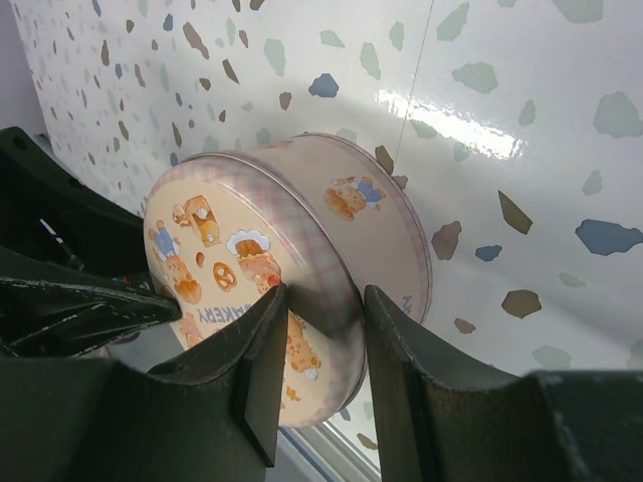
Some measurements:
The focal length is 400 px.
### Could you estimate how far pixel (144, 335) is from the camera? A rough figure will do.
Looks like 22 in.

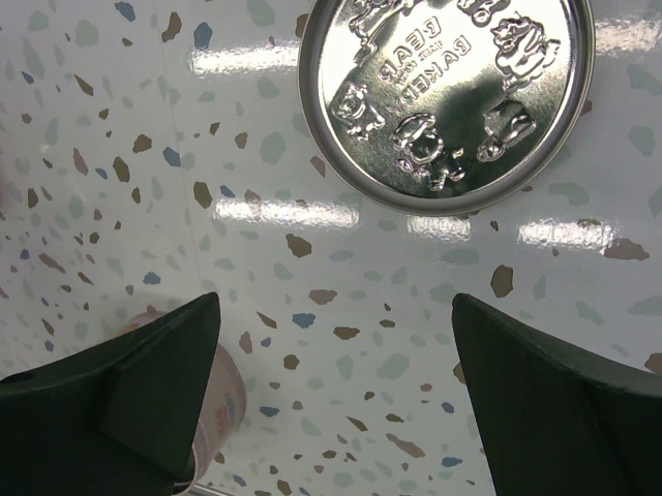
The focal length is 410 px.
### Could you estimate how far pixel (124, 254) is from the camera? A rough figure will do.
Looks like 13 in.

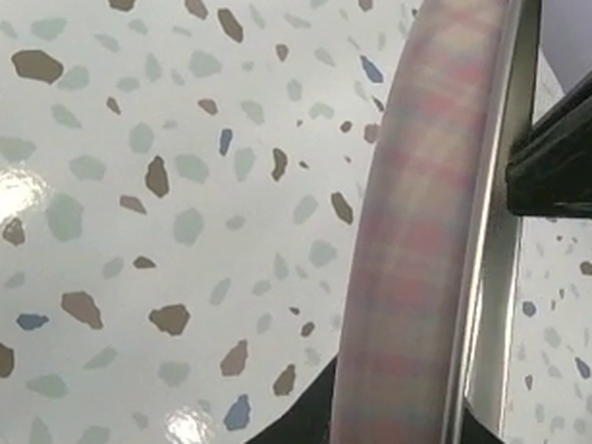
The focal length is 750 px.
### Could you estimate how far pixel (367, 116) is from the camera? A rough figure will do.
Looks like 19 in.

